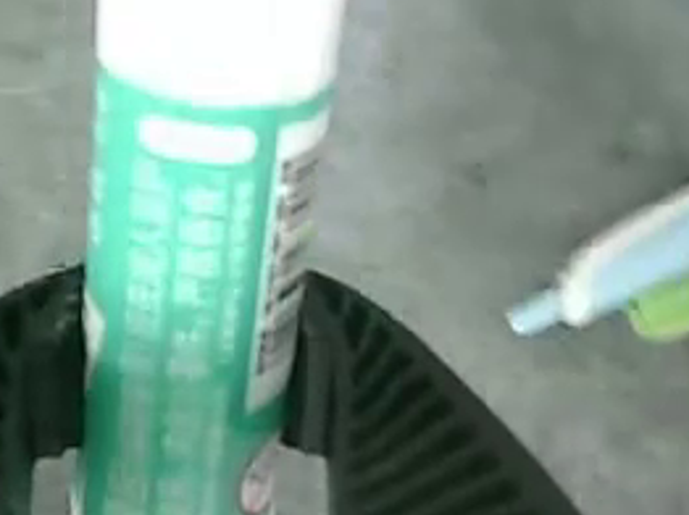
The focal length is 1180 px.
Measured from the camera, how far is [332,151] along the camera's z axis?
0.224m

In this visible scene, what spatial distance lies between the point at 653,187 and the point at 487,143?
0.034 metres

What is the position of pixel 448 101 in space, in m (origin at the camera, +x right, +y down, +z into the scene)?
(0.020, -0.029, 0.222)

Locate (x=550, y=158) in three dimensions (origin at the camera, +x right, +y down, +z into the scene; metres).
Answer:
(0.039, -0.019, 0.230)

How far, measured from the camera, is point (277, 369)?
0.123 meters

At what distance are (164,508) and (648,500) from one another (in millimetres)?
165

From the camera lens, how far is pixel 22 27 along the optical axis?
8.14 inches

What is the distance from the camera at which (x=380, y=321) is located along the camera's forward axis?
125 millimetres

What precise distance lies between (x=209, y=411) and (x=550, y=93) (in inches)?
4.93

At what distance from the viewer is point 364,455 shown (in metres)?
0.107

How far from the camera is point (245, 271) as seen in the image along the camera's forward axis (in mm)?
113

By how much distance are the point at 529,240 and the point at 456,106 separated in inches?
1.28

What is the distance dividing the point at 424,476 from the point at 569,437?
0.523ft

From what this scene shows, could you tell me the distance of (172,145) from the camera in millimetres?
105

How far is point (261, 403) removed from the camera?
0.123 m

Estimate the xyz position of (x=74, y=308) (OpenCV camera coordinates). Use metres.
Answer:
(-0.028, 0.005, 0.124)

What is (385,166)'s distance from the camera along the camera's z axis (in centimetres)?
22.7

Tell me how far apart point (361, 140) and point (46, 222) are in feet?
0.204
